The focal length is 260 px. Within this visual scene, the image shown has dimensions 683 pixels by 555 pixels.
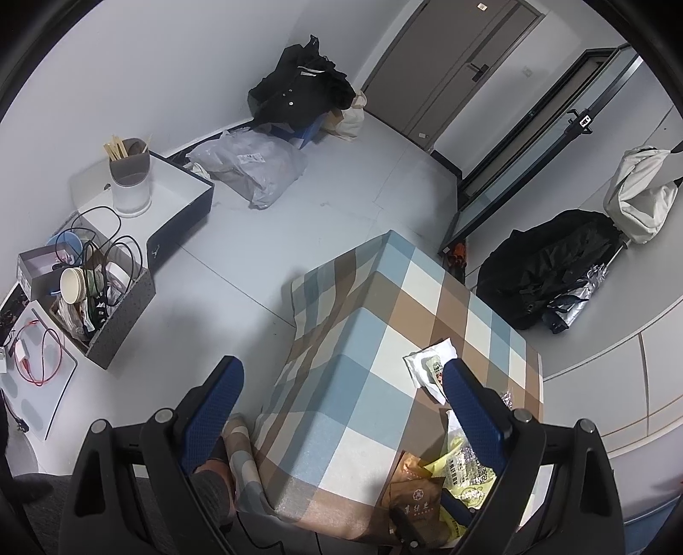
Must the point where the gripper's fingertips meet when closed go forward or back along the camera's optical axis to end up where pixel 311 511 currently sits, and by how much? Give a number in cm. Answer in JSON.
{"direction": "forward", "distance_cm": 2.7}

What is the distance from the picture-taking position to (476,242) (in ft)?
3.791

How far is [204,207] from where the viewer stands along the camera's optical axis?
0.565 metres

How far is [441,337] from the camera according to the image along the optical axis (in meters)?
0.321

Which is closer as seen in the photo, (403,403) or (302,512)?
(302,512)

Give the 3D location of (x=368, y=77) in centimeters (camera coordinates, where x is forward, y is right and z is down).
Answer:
(178.2, 25.3, -192.3)

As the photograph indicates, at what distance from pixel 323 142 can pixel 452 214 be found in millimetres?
947

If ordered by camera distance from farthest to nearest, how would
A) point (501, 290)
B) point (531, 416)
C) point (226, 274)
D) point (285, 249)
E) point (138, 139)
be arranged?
point (285, 249) → point (226, 274) → point (501, 290) → point (138, 139) → point (531, 416)

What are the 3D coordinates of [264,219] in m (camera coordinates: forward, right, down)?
(0.838, -0.255, -0.243)

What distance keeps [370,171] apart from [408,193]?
26.4cm

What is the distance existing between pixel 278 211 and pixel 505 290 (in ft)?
2.513

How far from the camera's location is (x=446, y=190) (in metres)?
1.785

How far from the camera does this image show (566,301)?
0.446 m

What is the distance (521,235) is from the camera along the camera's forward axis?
2.162 ft

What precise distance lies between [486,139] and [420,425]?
2.463m

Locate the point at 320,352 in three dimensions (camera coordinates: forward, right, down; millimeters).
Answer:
(307, -24, 73)

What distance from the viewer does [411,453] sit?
0.224 metres

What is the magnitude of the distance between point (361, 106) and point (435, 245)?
954 mm

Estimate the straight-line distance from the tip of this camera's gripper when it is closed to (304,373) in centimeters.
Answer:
20.7

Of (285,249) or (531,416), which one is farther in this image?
(285,249)

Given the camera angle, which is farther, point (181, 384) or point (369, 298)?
point (181, 384)

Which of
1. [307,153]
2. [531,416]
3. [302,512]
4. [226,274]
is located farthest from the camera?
[307,153]

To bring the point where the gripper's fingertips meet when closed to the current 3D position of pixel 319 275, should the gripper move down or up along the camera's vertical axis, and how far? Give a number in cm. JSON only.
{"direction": "up", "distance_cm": 6.8}

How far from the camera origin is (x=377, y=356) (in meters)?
0.263

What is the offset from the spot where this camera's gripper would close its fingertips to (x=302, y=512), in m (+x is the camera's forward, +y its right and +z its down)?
(0.024, -0.031, 0.143)

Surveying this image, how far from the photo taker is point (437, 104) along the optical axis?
1.759m

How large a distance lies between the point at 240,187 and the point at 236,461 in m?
0.811
